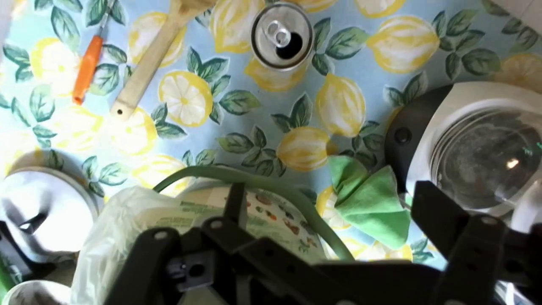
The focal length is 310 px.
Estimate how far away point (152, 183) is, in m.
0.487
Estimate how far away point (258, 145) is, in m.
0.460
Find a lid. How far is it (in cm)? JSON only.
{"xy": [281, 34], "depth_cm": 26.2}
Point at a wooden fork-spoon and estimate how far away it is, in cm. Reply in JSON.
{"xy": [136, 86], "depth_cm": 42.8}
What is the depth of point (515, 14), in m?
0.388
